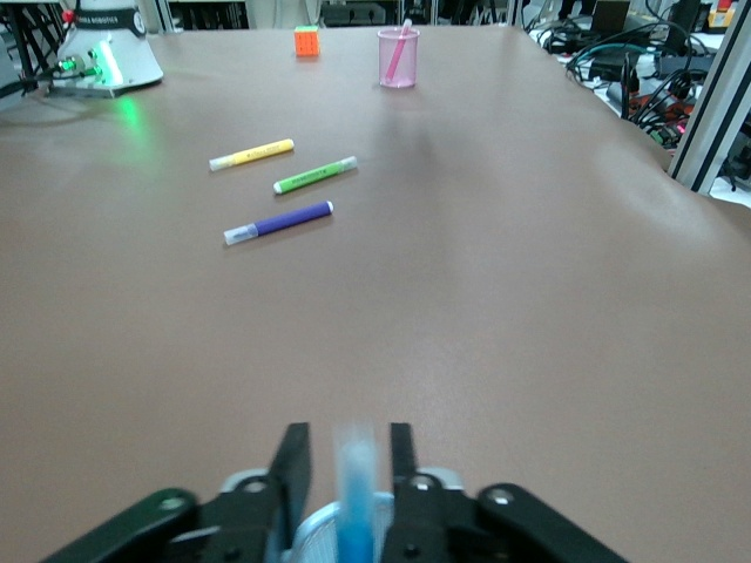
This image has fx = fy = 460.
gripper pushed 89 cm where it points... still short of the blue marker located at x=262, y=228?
no
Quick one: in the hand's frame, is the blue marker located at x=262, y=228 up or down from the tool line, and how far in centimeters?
up 8 cm
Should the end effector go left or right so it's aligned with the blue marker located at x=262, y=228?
left
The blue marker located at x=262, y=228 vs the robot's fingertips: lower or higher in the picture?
higher
